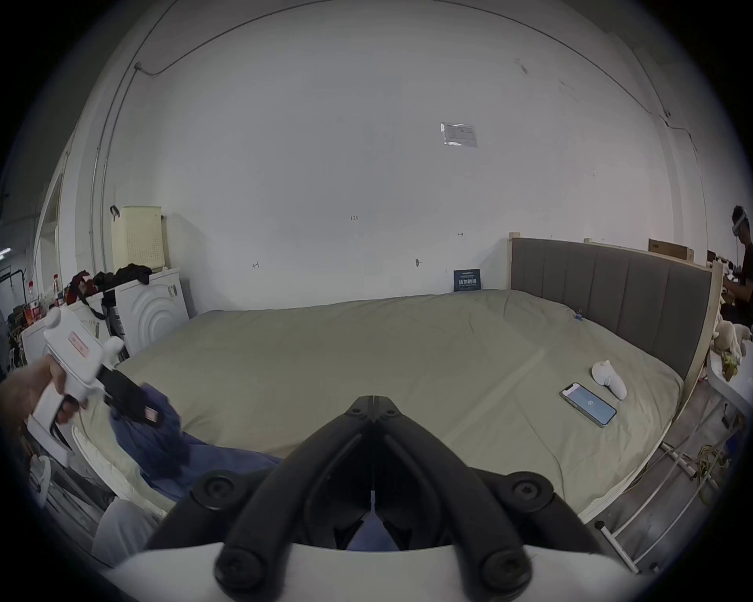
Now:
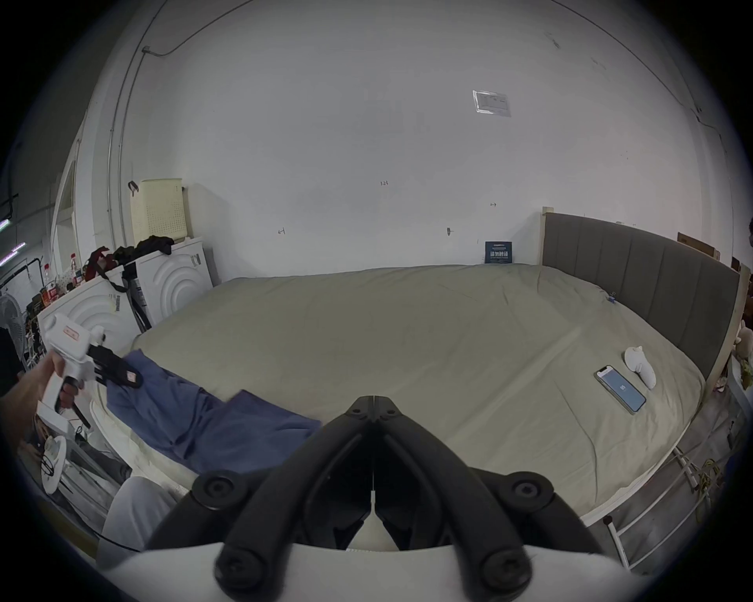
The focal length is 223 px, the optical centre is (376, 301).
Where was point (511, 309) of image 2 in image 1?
[476, 337]
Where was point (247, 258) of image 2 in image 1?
[222, 291]
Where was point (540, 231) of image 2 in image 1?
[507, 257]
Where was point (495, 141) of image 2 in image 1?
[461, 172]
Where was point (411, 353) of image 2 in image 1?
[376, 385]
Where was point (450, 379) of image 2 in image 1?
[412, 410]
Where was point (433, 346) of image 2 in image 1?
[397, 378]
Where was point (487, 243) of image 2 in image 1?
[456, 272]
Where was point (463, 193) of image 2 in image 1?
[430, 224]
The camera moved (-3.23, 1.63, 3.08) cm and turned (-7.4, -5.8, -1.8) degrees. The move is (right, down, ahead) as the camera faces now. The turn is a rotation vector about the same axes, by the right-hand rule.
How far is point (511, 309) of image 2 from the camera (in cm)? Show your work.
In image 1: (476, 337)
Lens distortion: too large to triangulate
Depth ≈ 60.5 cm
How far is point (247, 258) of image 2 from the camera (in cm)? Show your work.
In image 1: (222, 291)
Lens distortion: too large to triangulate
Depth ≈ 131.0 cm
